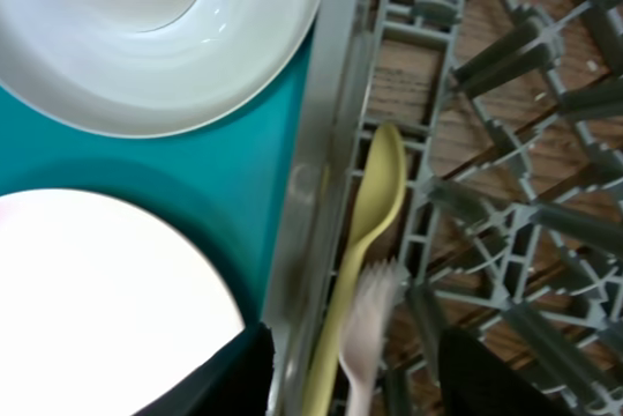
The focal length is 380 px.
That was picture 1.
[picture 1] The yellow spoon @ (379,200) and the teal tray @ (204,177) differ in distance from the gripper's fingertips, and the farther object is the teal tray.
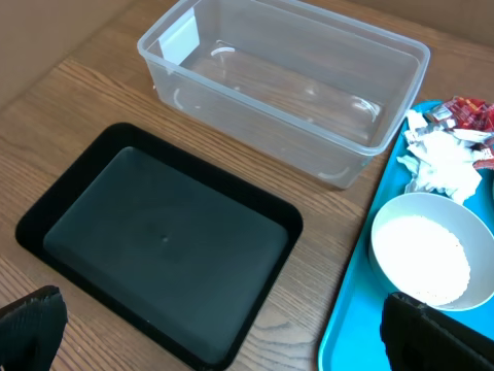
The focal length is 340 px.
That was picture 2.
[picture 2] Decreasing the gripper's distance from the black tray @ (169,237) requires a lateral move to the left.
